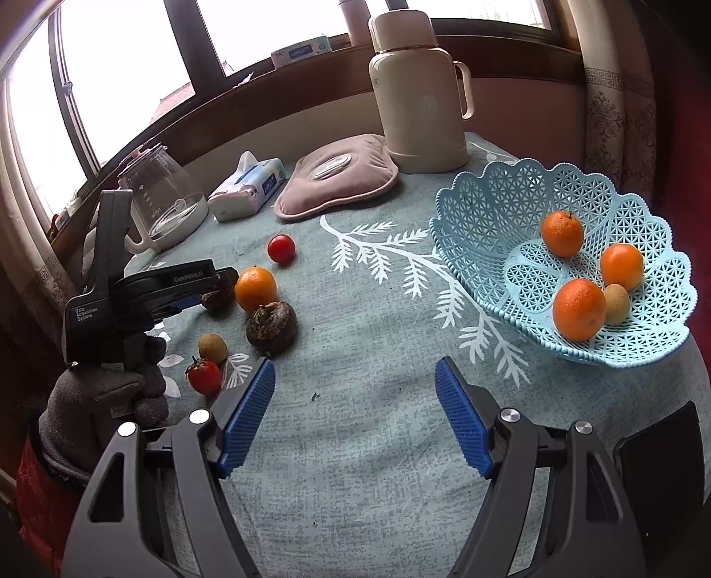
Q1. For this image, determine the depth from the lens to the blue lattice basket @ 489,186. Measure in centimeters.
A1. 21.3

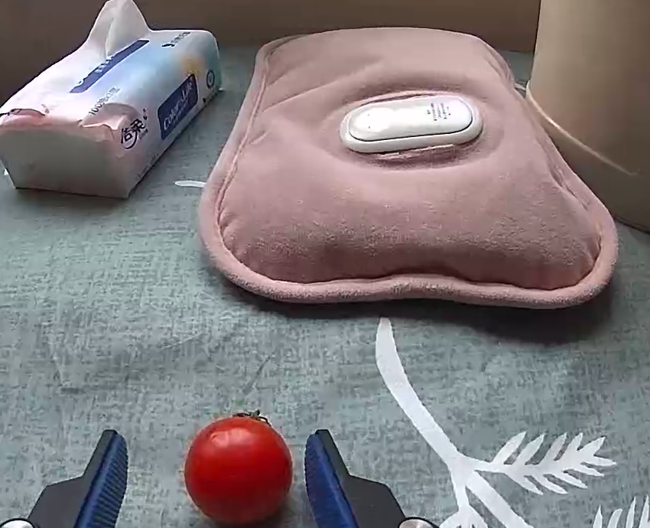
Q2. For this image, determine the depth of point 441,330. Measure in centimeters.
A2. 15.7

